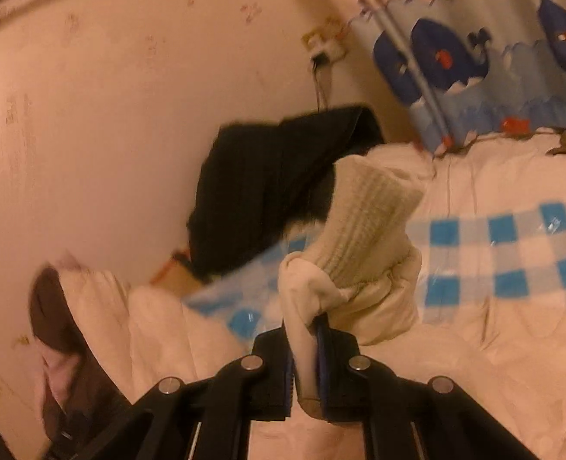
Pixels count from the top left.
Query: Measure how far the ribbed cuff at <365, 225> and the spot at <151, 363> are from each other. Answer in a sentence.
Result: The distance is about 32.9 centimetres.
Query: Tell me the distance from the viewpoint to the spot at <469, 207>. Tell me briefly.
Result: Roughly 39.1 centimetres from the viewpoint.
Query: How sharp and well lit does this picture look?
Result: Soft and slightly blurry, with dim, warm light
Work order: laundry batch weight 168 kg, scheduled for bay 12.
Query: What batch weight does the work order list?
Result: The work order lists a batch weight of 168 kg.
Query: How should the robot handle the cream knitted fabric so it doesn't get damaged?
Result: Grip it gently and lift it slowly so the knit doesn't stretch or snag.
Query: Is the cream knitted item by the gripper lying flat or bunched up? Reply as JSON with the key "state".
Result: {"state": "bunched up"}
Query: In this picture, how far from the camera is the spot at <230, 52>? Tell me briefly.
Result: 87.5 centimetres, roughly.
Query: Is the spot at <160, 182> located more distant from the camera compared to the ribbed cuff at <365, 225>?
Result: Yep
